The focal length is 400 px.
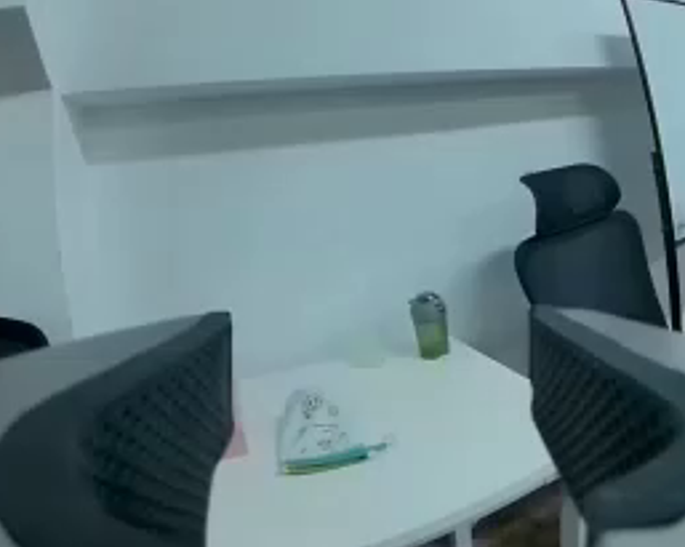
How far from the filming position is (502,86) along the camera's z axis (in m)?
1.165

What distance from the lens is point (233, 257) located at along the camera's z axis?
3.524 ft

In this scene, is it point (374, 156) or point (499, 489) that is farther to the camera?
point (374, 156)

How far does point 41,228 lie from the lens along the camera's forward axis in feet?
2.609

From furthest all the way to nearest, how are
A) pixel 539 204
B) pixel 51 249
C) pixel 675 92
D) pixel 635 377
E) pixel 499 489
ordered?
pixel 675 92
pixel 539 204
pixel 51 249
pixel 499 489
pixel 635 377

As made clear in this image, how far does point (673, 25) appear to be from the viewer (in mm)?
977

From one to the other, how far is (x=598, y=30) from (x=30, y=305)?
6.066ft

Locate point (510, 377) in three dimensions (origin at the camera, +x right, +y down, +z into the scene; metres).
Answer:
(0.331, 0.226, 0.817)

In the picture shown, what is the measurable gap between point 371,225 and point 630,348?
3.550ft

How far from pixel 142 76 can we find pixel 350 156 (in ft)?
1.897

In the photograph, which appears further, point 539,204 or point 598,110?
point 598,110

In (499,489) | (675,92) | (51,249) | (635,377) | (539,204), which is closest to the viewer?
(635,377)

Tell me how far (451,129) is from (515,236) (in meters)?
0.416

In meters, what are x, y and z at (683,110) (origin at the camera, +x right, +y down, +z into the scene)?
(1.190, -0.471, 1.031)

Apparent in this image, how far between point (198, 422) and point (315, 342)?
1.084m

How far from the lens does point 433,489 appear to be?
1.902 ft

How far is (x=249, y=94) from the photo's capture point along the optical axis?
0.999m

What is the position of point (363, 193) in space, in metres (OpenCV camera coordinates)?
(0.058, -0.220, 1.120)

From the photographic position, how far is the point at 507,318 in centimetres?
129.6

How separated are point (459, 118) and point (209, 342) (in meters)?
1.230

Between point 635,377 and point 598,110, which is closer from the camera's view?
point 635,377

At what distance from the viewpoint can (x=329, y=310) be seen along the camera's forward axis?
45.46 inches

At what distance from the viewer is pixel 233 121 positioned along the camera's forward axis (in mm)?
1006
